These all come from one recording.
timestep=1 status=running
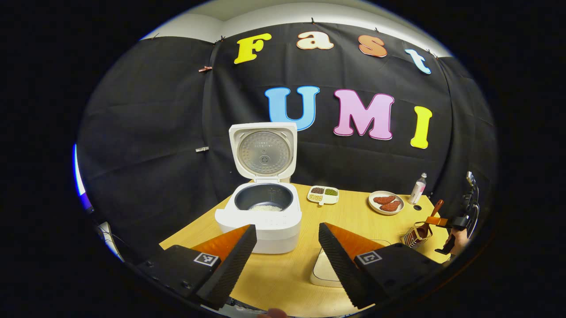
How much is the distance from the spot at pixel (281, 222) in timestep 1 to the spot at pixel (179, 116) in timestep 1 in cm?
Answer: approx. 98.2 centimeters
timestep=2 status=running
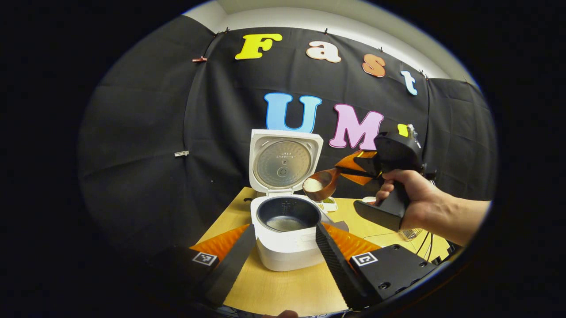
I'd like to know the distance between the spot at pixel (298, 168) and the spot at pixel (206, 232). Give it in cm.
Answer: approx. 44.6 centimeters
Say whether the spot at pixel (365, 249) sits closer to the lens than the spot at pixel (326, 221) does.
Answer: yes
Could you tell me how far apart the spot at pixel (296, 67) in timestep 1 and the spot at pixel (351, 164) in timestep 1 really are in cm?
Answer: approx. 74.1 centimeters
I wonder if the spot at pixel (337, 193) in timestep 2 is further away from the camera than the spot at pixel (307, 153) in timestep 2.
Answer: yes
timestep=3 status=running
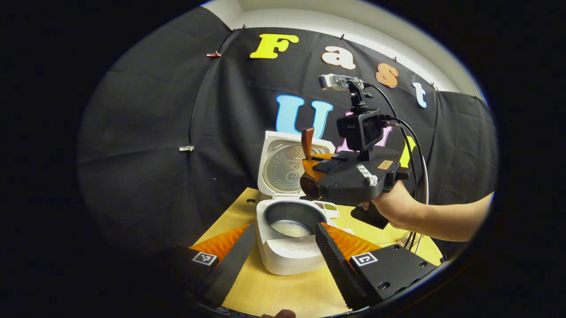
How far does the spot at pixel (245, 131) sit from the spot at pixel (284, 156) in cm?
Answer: approx. 45.9 centimeters
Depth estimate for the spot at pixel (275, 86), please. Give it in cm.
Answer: approx. 71.6 centimeters
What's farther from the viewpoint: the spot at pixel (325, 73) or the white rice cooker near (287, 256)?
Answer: the spot at pixel (325, 73)
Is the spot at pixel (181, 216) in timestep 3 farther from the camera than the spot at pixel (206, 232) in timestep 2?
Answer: yes
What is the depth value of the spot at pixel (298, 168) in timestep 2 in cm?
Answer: approx. 49.9 centimeters
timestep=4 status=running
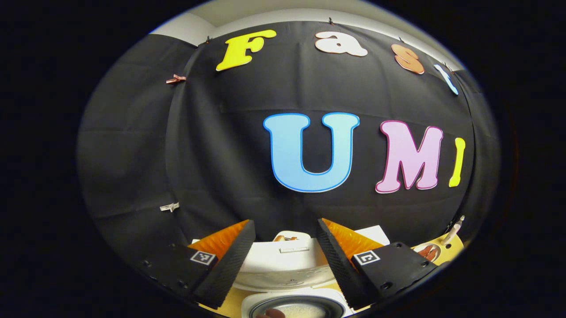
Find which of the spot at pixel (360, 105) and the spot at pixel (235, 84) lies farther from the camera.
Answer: the spot at pixel (235, 84)
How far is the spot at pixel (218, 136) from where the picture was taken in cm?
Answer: approx. 51.1 centimeters
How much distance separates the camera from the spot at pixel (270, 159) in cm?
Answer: approx. 48.7 centimeters
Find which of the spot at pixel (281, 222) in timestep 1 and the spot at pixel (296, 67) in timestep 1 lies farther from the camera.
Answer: the spot at pixel (296, 67) in timestep 1
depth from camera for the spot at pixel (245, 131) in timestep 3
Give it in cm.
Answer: approx. 79.1 centimeters
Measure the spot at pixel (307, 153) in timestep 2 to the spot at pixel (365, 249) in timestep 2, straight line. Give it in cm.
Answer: approx. 41.3 centimeters
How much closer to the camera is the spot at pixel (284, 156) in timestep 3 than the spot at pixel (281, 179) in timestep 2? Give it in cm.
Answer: 7.3 centimeters
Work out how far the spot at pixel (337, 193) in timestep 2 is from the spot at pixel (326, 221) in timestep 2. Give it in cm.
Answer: approx. 56.8 centimeters
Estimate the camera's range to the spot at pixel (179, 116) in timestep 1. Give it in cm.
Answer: approx. 73.7 centimeters
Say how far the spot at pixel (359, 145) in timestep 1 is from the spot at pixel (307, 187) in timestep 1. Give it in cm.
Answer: approx. 41.2 centimeters
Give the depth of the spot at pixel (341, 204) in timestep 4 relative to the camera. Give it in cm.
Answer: approx. 45.6 centimeters
